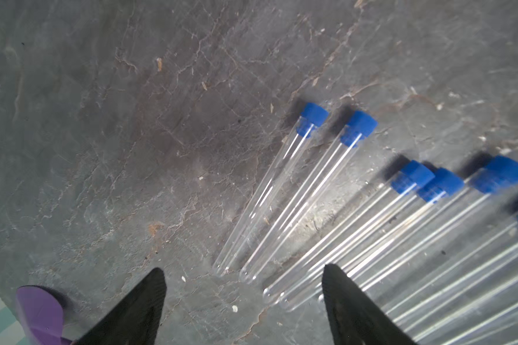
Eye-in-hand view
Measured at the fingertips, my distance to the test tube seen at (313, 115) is 4.1 inches.
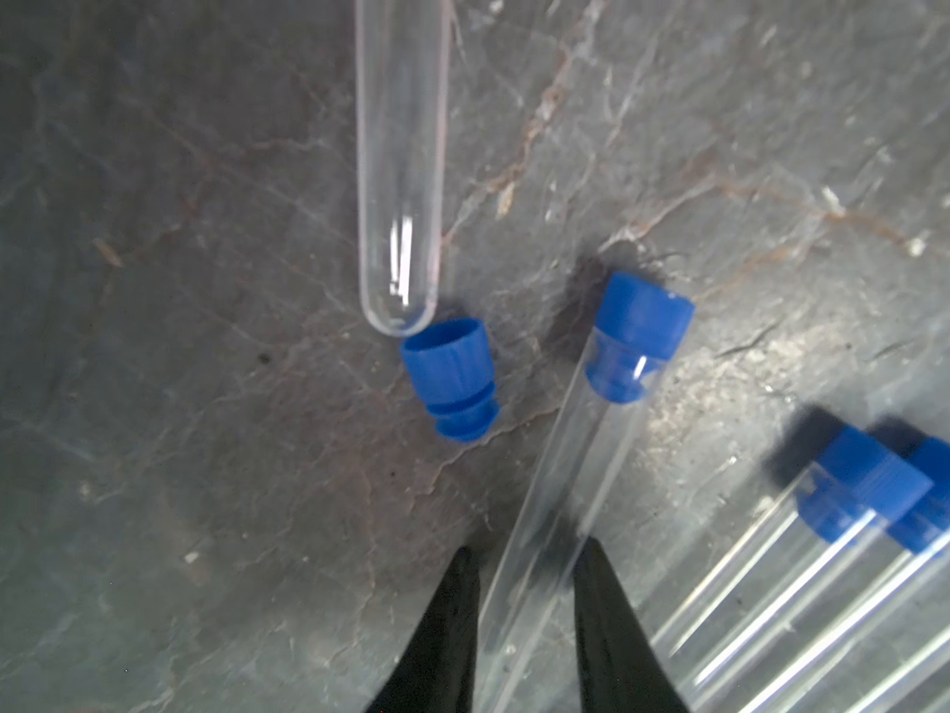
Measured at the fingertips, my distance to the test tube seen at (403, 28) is 4.2 inches.
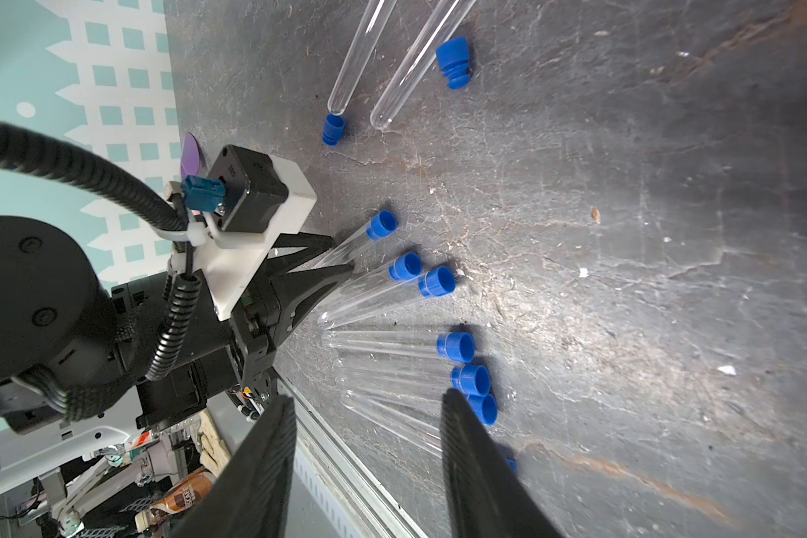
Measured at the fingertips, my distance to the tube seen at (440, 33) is 7.1 inches.
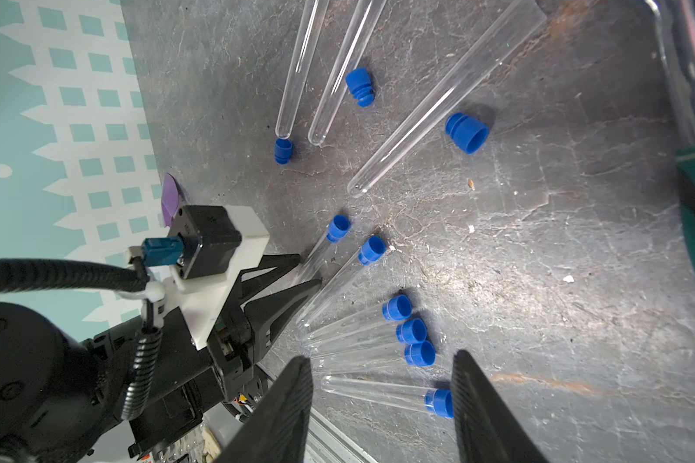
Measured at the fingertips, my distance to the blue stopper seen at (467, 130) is 4.6 inches.
